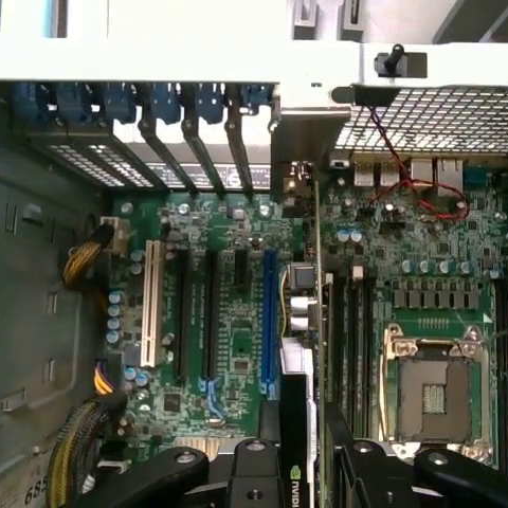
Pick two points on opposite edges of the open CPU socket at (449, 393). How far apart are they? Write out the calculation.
True size ≈ 7.8 cm
Edges: (379, 393), (490, 393)
Apparent size = 490 − 379 = 111 px
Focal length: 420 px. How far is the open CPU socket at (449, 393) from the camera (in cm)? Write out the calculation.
Distance from the camera = focal length × true size ÷ apparent size = 420 × 7.8 ÷ 111 = 29.5 cm
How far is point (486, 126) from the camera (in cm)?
22.3
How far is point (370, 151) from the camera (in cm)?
26.8
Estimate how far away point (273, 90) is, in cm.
18.4
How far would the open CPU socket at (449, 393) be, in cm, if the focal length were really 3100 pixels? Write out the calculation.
Distance from the camera = focal length × true size ÷ apparent size = 3100 × 7.8 ÷ 111 = 217.8 cm
